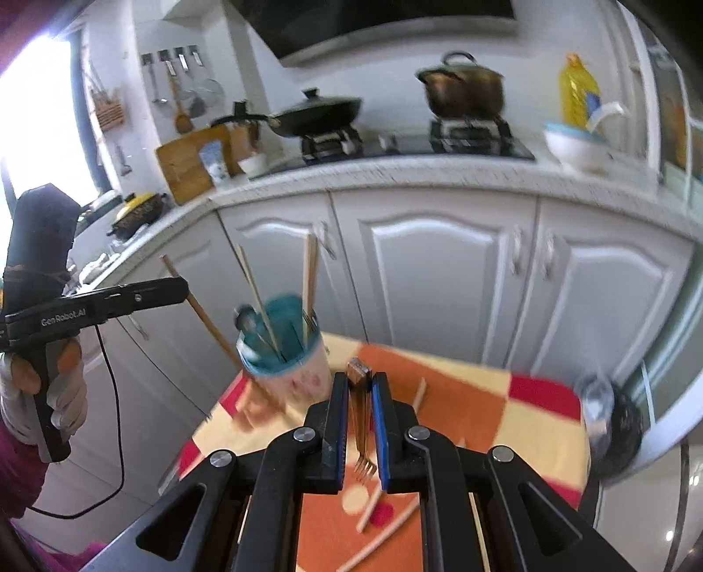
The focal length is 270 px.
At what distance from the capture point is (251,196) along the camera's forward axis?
2.108 feet

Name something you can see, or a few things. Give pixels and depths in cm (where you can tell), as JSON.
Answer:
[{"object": "cup", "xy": [290, 374], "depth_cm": 32.9}, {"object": "black wok", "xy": [317, 115], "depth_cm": 61.3}, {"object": "small table", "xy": [462, 396], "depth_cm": 36.0}, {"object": "fork", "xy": [363, 436]}]

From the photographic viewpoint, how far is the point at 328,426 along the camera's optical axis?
83 mm

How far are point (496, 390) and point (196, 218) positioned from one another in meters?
0.870

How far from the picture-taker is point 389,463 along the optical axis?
0.230ft

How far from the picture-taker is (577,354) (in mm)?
538

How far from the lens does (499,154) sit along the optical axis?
1.349 feet

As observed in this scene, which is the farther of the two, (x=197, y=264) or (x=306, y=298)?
(x=197, y=264)

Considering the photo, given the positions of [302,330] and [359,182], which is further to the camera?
[359,182]

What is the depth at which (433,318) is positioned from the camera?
0.700 metres

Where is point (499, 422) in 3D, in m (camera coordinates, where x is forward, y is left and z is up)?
(0.313, -0.200, -0.152)

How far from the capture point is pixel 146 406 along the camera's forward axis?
0.621 meters

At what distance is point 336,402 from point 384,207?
521mm

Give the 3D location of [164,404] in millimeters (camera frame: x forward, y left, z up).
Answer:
(683, 616, -299)

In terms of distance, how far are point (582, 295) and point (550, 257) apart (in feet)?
0.444

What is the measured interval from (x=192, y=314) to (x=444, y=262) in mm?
757

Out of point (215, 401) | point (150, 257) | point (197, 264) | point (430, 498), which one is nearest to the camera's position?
point (430, 498)

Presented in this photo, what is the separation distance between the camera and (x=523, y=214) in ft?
1.349
